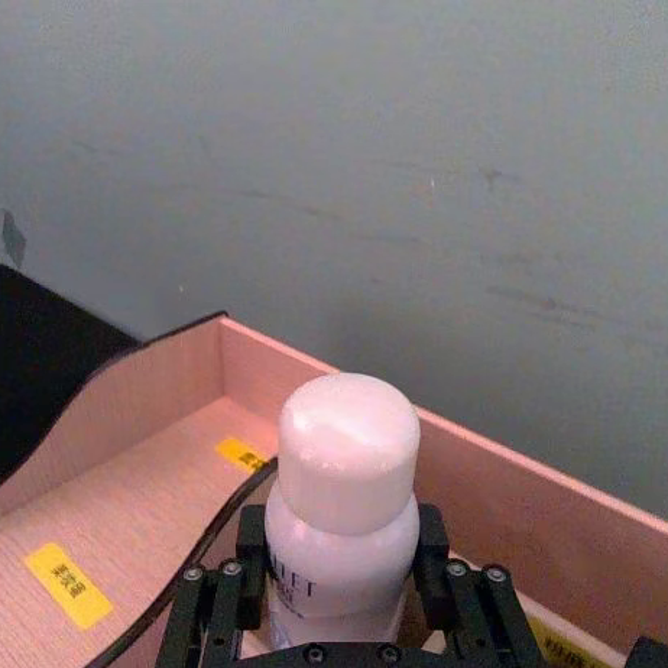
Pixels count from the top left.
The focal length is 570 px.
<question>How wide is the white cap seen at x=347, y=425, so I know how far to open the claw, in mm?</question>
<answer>31 millimeters.</answer>
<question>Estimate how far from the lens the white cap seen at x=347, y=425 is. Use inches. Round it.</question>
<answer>5 inches.</answer>
